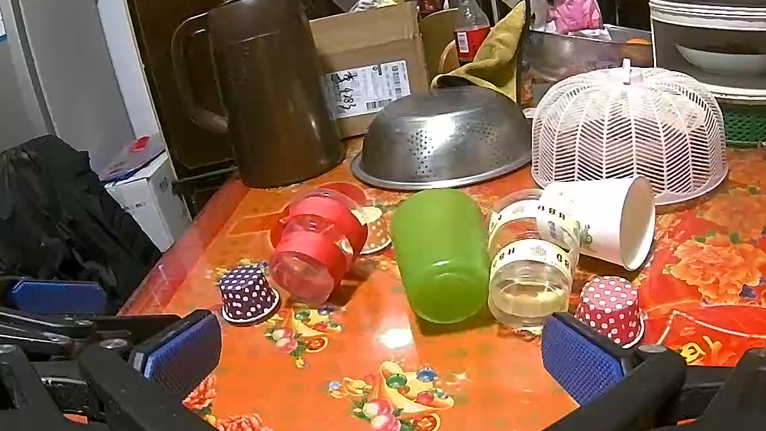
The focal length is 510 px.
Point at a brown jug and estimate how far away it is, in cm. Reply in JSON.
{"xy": [281, 129], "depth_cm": 64.6}
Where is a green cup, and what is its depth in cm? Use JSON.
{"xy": [439, 239], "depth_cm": 33.5}
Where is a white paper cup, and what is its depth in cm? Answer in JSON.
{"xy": [617, 212], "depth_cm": 31.6}
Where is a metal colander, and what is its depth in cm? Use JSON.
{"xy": [465, 136], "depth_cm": 56.9}
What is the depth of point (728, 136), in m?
0.49
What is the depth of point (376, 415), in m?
0.28
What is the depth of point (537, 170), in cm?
51.1
